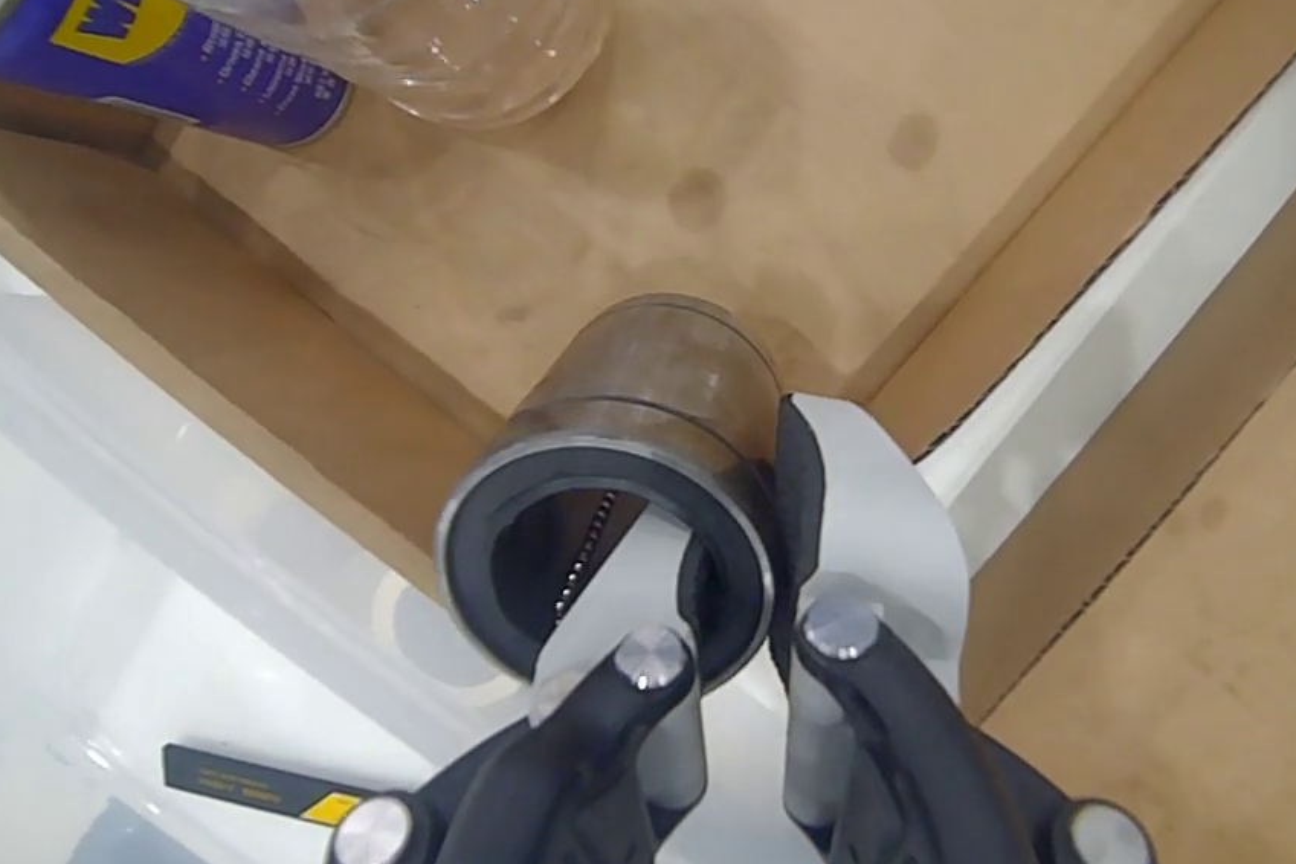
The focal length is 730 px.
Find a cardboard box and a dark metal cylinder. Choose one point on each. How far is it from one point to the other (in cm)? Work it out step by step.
Cardboard box: at (942, 14), depth ≈ 17.6 cm
Dark metal cylinder: at (658, 406), depth ≈ 11.0 cm
Difference in the image plane ≈ 11.9 cm
Depth difference = 17.6 − 11.0 = 6.6 cm
Straight-line distance = √(difference in the image plane² + depth difference²) = √(11.9² + 6.6²) = 13.6 cm
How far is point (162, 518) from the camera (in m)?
0.220
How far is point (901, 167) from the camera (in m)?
0.185
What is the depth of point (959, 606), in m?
0.094
